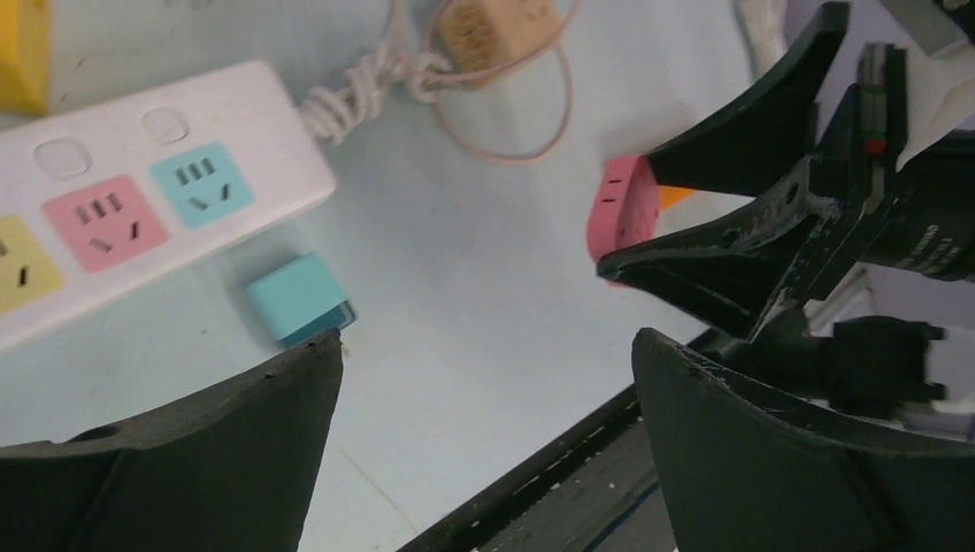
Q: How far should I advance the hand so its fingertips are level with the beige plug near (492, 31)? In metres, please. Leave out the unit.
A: 0.240
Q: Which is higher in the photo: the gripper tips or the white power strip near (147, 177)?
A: The white power strip near (147, 177).
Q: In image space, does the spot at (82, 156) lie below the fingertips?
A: No.
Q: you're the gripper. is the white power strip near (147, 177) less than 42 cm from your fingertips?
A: Yes.
